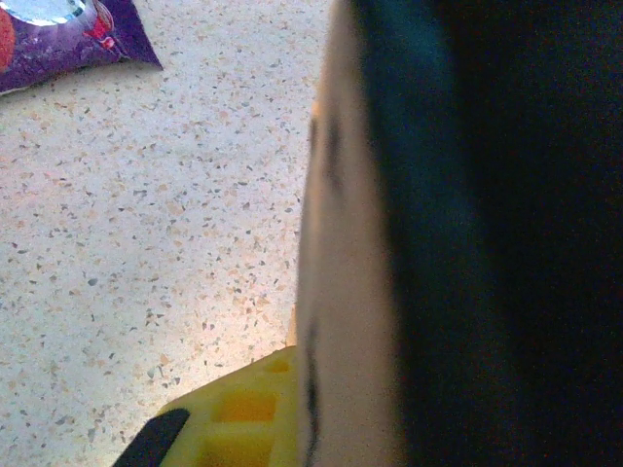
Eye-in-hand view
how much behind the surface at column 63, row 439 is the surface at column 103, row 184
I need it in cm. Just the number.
3.5

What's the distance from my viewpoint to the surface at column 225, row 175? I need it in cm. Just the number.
18.1

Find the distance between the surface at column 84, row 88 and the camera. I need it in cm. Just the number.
18.7

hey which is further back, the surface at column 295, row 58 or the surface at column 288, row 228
surface at column 295, row 58

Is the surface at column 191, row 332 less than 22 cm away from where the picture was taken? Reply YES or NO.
YES

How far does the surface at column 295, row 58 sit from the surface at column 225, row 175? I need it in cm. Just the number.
8.4

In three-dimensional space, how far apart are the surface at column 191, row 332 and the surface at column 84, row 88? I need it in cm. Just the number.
13.4

